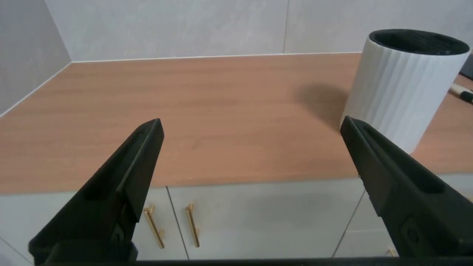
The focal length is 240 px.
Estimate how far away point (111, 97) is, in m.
0.677
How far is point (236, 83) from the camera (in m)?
0.724
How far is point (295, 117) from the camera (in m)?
0.570
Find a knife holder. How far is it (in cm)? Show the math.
Position in the image: (403, 84)
Endpoints: (361, 56), (442, 101)
Size in the image = sqrt((442 - 361)**2 + (101 - 56)**2) = 93 px
Physical size ~ 14.6 cm
Depth = focal length * physical size / size in the image = 240 * 14.6 / 93 = 37.7 cm
